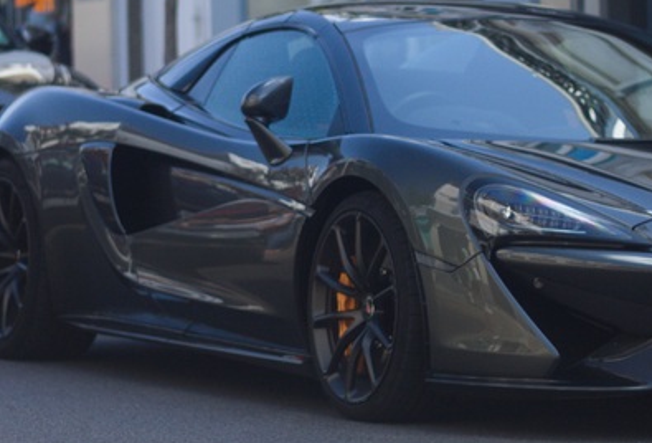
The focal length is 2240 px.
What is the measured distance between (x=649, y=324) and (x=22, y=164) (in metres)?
3.26

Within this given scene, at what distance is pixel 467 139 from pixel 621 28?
1247 mm

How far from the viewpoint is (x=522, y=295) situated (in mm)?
6061

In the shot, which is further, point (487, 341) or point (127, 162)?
point (127, 162)

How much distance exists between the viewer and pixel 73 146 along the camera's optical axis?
26.7 feet

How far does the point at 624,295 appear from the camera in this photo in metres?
5.93

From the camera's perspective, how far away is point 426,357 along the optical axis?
20.6 feet

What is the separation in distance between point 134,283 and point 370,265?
4.75 ft

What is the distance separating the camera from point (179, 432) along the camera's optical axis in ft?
21.5

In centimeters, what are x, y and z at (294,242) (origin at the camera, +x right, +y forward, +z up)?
(-10, 679, -6)

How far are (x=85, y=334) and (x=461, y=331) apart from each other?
2.70 m

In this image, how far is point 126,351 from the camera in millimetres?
8947

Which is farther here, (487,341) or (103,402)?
(103,402)

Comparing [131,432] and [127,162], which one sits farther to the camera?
[127,162]

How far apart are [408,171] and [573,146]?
0.55 m

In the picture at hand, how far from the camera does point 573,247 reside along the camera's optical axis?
19.7 ft

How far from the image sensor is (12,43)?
1186 centimetres

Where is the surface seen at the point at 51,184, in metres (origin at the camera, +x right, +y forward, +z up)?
(-1.01, 8.23, 0.14)

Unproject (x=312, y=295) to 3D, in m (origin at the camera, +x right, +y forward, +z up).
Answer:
(-0.04, 6.70, -0.22)

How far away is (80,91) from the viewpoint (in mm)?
8381

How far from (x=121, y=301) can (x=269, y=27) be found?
3.56 feet
